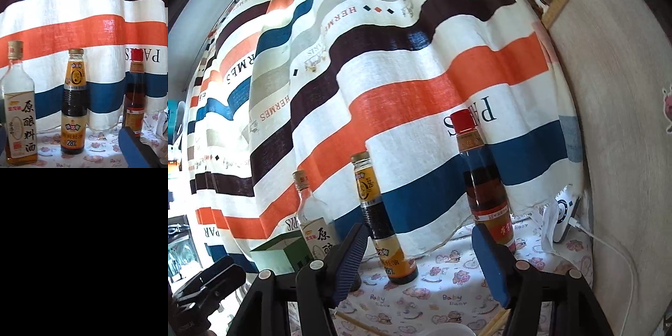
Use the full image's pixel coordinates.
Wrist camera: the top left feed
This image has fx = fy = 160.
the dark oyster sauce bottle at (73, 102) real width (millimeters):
58
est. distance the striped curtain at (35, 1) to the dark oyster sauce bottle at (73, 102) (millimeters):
230
